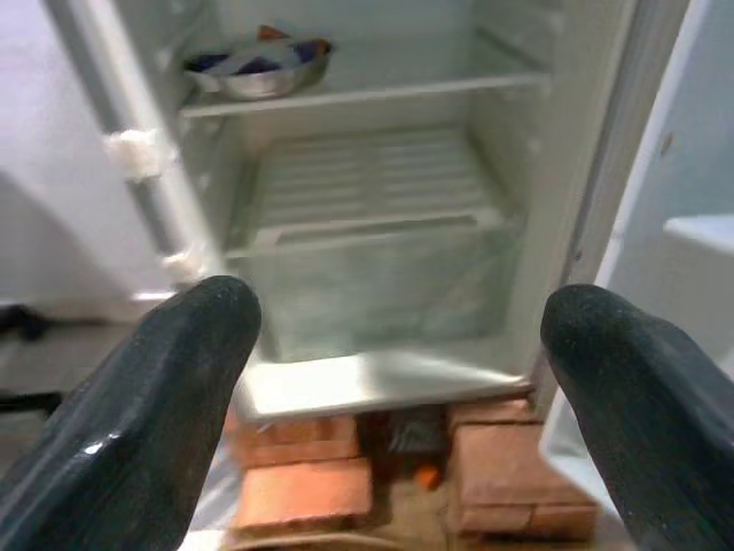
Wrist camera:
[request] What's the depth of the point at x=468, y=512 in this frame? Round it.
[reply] Depth: 67 cm.
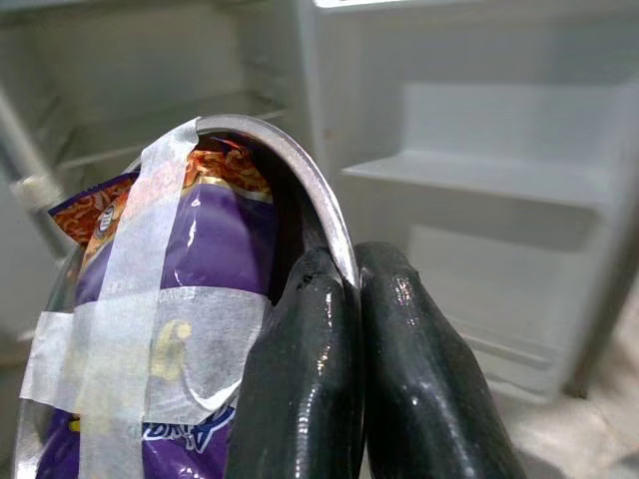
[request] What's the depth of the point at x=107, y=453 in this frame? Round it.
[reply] Depth: 12 cm.
